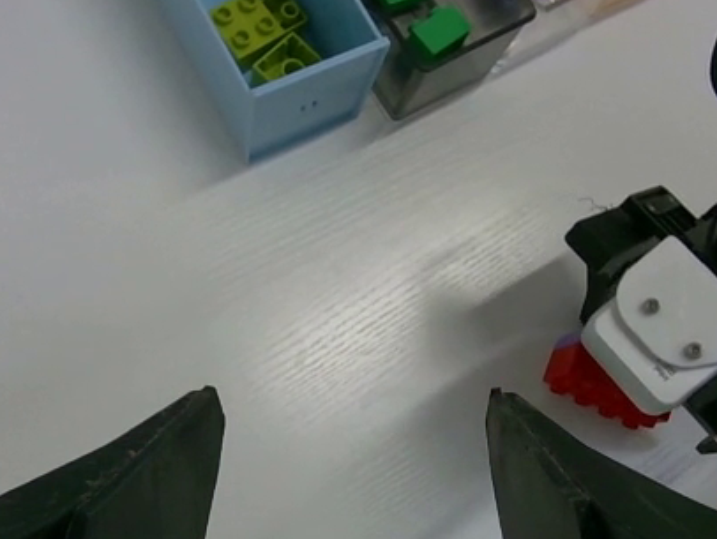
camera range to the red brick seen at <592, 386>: 0.375 m
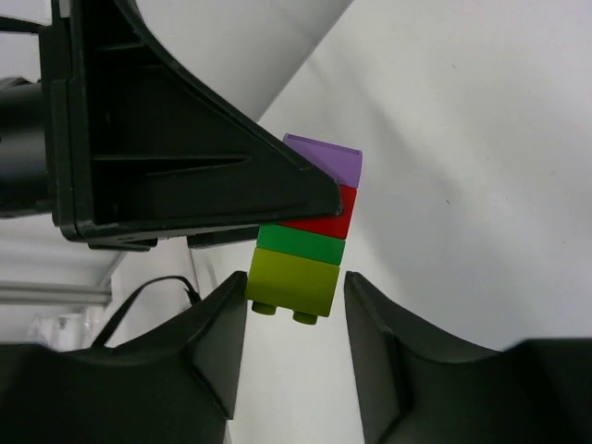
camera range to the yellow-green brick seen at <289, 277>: 0.131 m
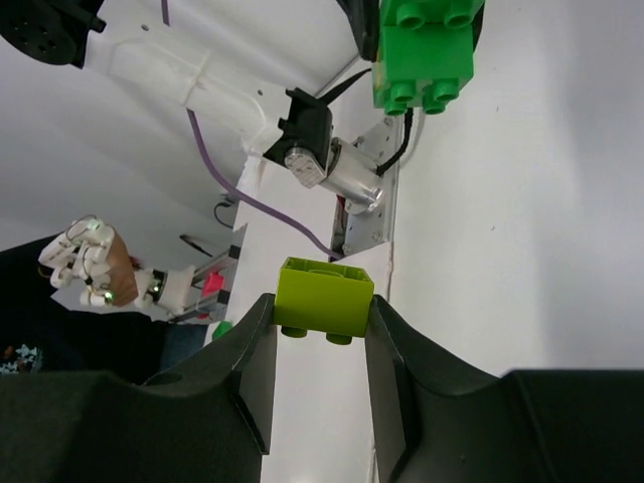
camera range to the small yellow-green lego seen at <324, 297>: 0.131 m
